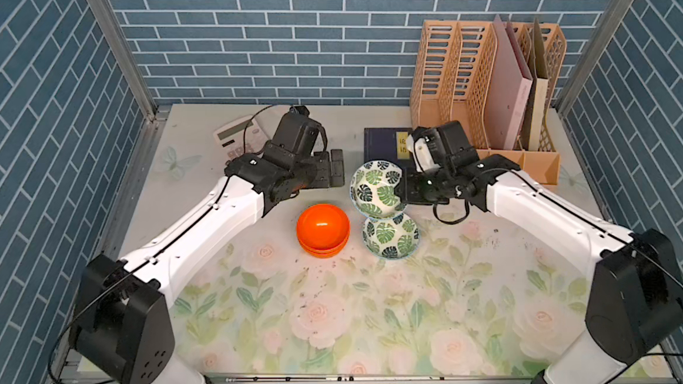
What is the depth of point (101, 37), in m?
1.04
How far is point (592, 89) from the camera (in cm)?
113.6
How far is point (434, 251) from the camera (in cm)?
96.3
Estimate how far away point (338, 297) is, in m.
0.89
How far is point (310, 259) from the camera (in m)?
0.93
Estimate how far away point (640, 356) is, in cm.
45.6
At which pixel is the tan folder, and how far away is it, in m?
(538, 114), 0.948 m
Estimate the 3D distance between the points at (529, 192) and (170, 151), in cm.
89.7
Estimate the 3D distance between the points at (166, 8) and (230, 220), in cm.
70.3
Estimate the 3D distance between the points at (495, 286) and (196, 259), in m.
0.67
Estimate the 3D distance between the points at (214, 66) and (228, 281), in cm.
56.9
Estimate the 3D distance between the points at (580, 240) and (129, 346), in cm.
50.2
